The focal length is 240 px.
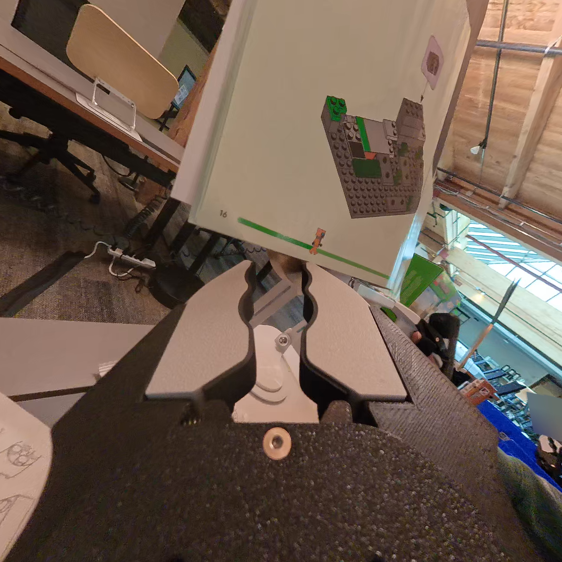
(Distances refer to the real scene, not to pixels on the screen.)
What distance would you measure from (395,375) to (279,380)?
0.259 meters

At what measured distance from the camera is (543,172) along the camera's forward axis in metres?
3.364

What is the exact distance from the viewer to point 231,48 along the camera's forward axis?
3.26 inches

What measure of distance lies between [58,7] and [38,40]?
0.693 ft

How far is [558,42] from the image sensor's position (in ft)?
6.210

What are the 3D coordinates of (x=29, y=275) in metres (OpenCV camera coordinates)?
(-1.037, -0.024, 0.972)

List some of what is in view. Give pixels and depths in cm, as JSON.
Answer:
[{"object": "open instruction booklet", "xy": [304, 127], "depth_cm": 10.3}, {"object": "printed paper sheet", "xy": [15, 474], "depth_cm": 10.6}, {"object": "grey table", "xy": [61, 349], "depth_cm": 17.6}, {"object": "white stand", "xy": [273, 386], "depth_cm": 28.6}, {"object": "green lego box", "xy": [416, 281], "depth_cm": 43.3}]

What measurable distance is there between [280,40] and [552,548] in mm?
600

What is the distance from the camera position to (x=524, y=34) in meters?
2.222

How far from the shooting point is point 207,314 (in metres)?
0.088

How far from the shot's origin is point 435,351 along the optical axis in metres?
0.343

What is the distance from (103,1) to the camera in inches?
161.48

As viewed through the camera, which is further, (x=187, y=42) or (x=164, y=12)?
(x=187, y=42)

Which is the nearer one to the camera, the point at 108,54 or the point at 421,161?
the point at 421,161

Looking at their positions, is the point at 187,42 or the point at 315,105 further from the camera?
the point at 187,42

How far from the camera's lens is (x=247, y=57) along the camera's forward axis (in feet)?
0.279

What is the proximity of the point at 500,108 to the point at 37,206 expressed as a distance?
4854 mm

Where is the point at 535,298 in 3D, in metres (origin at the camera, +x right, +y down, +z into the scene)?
(4.994, 0.336, 4.627)
